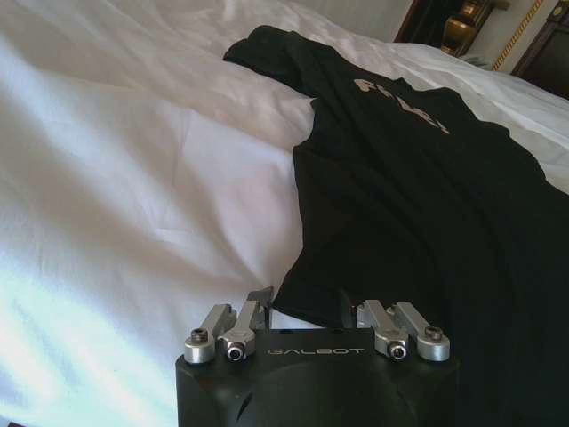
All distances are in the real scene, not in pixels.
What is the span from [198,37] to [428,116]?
35.6 cm

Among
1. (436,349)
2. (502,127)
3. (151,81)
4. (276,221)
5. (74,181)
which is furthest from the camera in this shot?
(502,127)

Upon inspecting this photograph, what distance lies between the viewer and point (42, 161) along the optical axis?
0.178 metres

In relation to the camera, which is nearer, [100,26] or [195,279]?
[195,279]

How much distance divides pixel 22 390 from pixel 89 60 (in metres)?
0.234

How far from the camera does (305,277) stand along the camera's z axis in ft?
0.712

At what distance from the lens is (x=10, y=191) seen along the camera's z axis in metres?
0.160

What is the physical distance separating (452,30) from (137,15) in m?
2.596

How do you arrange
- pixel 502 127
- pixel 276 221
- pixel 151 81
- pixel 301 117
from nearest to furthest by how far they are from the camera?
pixel 276 221, pixel 151 81, pixel 301 117, pixel 502 127

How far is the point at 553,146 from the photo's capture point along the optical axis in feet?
2.435

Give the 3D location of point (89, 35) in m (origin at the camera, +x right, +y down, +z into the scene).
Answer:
(-0.168, -0.157, 0.298)

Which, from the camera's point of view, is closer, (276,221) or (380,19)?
(276,221)

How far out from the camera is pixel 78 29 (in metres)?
0.293

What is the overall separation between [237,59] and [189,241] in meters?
0.306

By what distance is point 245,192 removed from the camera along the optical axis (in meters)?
0.247

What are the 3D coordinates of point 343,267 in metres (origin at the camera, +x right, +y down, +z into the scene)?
(0.038, 0.032, 0.232)

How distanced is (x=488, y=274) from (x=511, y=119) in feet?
2.618

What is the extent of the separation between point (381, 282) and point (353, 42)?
101.5 cm

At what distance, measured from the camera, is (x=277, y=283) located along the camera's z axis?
0.726 feet

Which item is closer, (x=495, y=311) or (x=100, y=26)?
(x=495, y=311)

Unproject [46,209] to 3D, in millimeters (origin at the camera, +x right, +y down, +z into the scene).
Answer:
(-116, -4, 168)

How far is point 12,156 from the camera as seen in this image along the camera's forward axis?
0.169 metres

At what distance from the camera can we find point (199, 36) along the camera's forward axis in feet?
1.536
